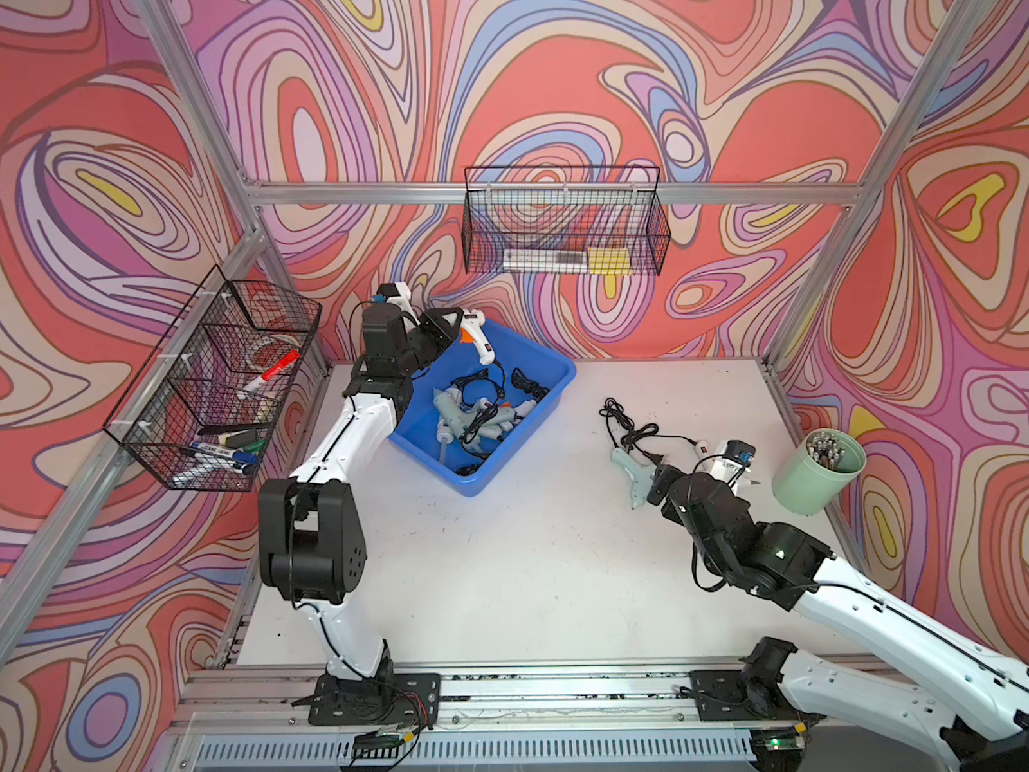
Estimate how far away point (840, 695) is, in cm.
57.5
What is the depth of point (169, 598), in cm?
73.9
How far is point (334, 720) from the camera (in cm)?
72.7
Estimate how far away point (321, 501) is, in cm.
48.3
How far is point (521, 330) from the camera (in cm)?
119.6
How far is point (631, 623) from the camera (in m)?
0.826
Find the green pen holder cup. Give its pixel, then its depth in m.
(822, 464), 0.847 m
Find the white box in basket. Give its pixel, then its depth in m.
(555, 260), 0.848 m
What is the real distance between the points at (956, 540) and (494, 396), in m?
0.890
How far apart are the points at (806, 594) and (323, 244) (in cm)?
104.4
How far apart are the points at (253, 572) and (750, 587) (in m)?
0.895
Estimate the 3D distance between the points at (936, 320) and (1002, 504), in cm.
29.8
